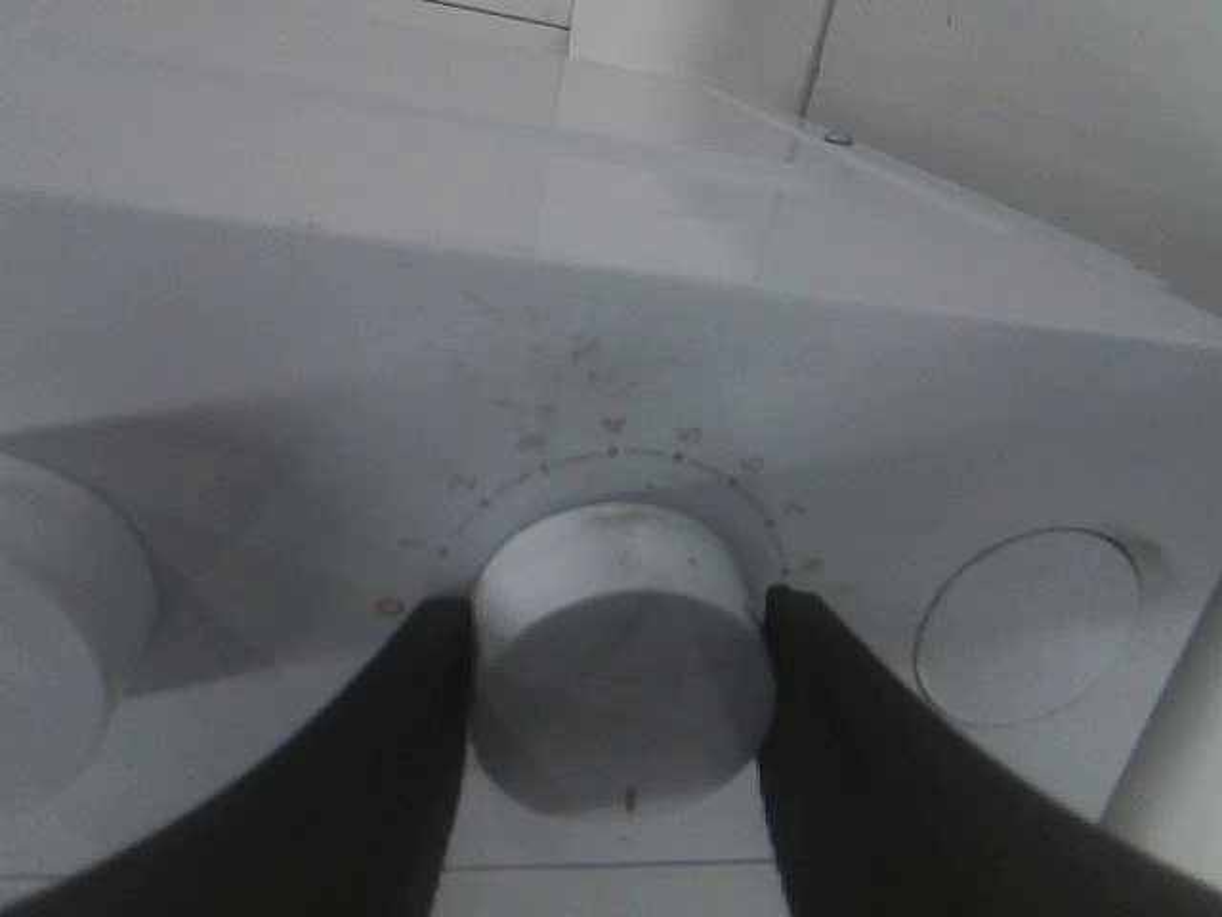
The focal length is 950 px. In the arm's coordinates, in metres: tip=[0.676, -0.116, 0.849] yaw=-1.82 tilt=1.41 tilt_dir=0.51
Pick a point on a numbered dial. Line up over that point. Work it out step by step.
Numbered dial: pixel (615, 696)
Going straight down, the gripper lands at: (612, 669)
Offset right in the image ≈ 0.012 m
Offset up in the image ≈ -0.005 m
Image right, in the arm's axes = (cos(yaw), sin(yaw)) = (cos(-1.82), sin(-1.82)) = (-0.247, -0.969)
Image up, in the arm's axes = (-sin(yaw), cos(yaw)) = (0.969, -0.247)
Move = offset right × image right + offset up × image up = 0.012 × (-0.247, -0.969) + (-0.005) × (0.969, -0.247) = (-0.008, -0.010) m
New position = tip + move = (0.676, -0.116) + (-0.008, -0.010) = (0.668, -0.126) m
Distance to move = √((-0.008)² + (-0.010)²) = 0.013 m
Lined up to begin with (within 0.02 m)? 0.013 < 0.02, so yes
